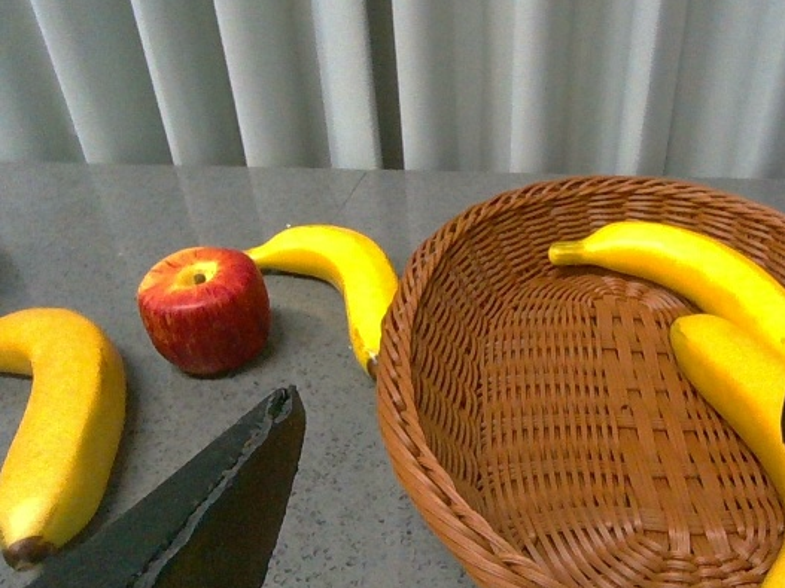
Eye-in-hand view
If the column index for the banana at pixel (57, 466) were accidentally copied from the apple, would it be too large or too small, with columns numbered left to right?
too large
Excluding the object nearer the left edge of the view, which one remains, the banana or the apple?
the apple
Would turning the camera left reduce the error in centring the oval brown wicker basket at pixel (554, 448)?
no
Where would you grab the oval brown wicker basket at pixel (554, 448), its right or left side, to pull it in toward the middle of the image?
left
